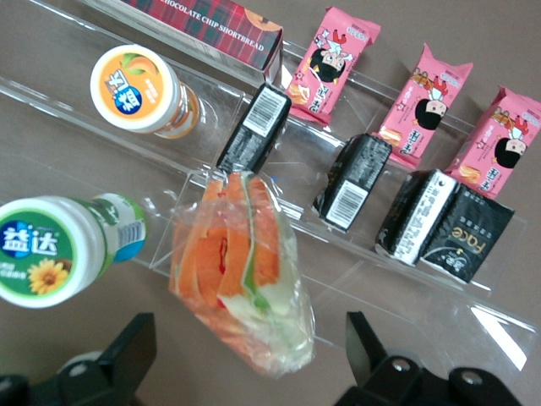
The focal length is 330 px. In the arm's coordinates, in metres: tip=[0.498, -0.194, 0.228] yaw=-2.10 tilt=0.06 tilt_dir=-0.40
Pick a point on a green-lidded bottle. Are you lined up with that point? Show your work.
Green-lidded bottle: at (59, 250)
Spot straight below the gripper: (253, 315)
Error right in the picture ≈ -0.094 m
Error up in the picture ≈ 0.033 m
Picture right, in the arm's axes = (cos(yaw), sin(yaw)) = (cos(-2.10), sin(-2.10)) = (-0.505, -0.863)
Picture up, in the arm's axes = (-sin(yaw), cos(yaw)) = (0.863, -0.505)
Move = error right × picture right + error up × picture up = -0.094 × (-0.505, -0.863) + 0.033 × (0.863, -0.505) = (0.076, 0.064) m
New position = tip + move = (0.498, -0.194) + (0.076, 0.064) = (0.574, -0.130) m
Length of the move = √(0.076² + 0.064²) = 0.099 m
Lined up (within 0.02 m)? 0.099 ≥ 0.02, so no
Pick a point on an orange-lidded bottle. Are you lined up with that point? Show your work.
Orange-lidded bottle: at (139, 90)
Spot straight below the gripper: (253, 315)
Error right in the picture ≈ -0.076 m
Error up in the picture ≈ 0.125 m
Picture right, in the arm's axes = (cos(yaw), sin(yaw)) = (cos(-2.10), sin(-2.10)) = (-0.505, -0.863)
Picture up, in the arm's axes = (-sin(yaw), cos(yaw)) = (0.863, -0.505)
Move = error right × picture right + error up × picture up = -0.076 × (-0.505, -0.863) + 0.125 × (0.863, -0.505) = (0.146, 0.002) m
New position = tip + move = (0.498, -0.194) + (0.146, 0.002) = (0.644, -0.192) m
Length of the move = √(0.146² + 0.002²) = 0.146 m
Lined up (within 0.02 m)? 0.146 ≥ 0.02, so no
